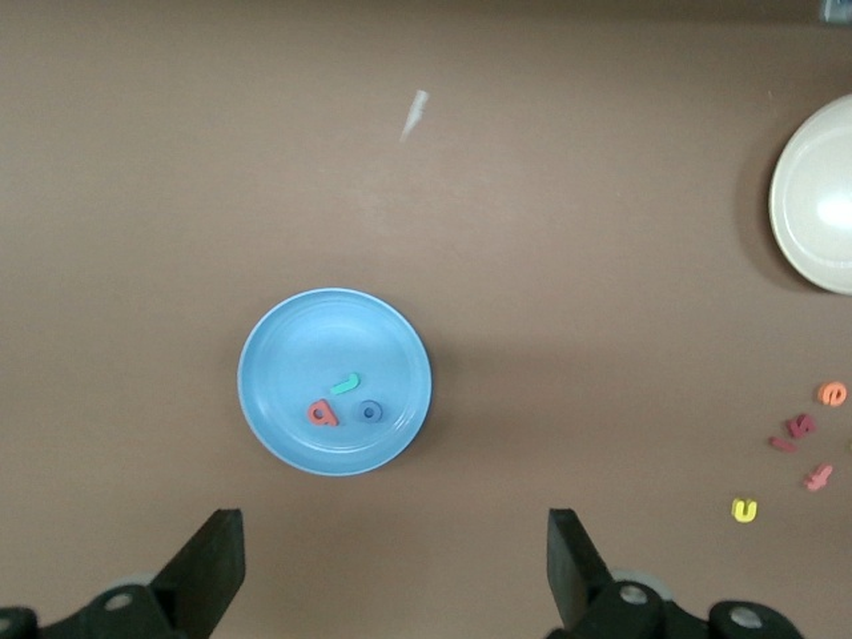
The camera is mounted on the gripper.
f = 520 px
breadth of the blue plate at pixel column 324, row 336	7.8 in
